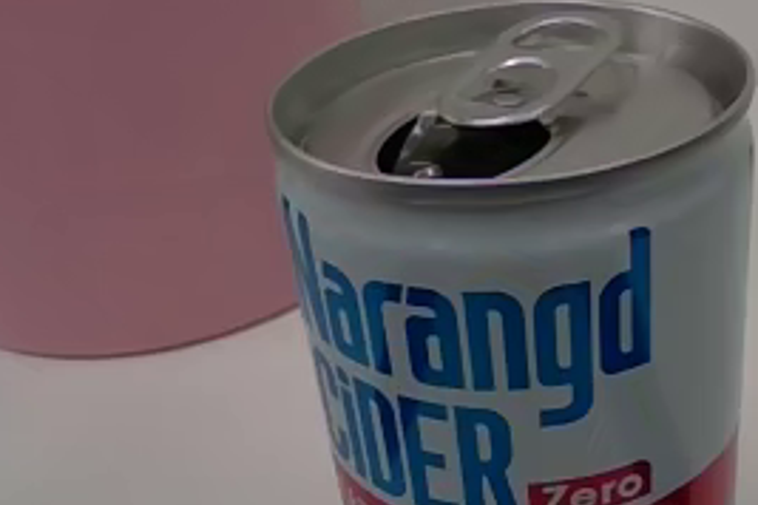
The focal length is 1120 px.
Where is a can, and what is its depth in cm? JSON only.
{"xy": [523, 299], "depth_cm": 10.6}
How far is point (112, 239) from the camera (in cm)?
30.2
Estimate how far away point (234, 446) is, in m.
0.28
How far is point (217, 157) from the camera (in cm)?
30.1
